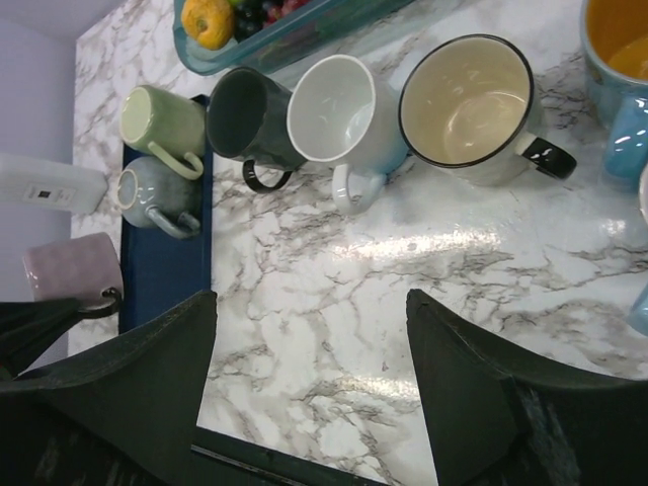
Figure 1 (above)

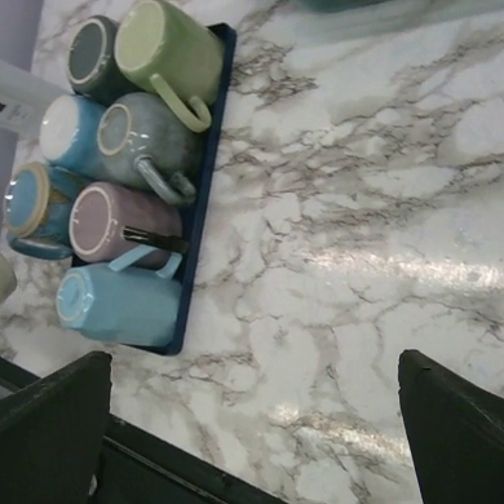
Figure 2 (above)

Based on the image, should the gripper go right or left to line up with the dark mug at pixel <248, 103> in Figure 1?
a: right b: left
b

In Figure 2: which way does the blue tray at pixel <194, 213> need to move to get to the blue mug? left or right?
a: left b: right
a

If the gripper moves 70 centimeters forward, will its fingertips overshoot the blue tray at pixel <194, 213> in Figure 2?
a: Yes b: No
a

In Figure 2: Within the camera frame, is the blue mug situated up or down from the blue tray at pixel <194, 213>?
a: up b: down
b

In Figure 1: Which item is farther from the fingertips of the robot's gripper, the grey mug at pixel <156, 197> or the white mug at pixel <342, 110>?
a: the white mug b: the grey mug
b

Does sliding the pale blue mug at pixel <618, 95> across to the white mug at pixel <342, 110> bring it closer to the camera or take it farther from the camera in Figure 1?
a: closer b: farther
b

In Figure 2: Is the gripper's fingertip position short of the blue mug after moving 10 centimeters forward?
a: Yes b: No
a

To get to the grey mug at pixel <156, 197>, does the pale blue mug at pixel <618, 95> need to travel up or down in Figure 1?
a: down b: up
a

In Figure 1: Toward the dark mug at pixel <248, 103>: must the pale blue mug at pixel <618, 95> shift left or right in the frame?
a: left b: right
a

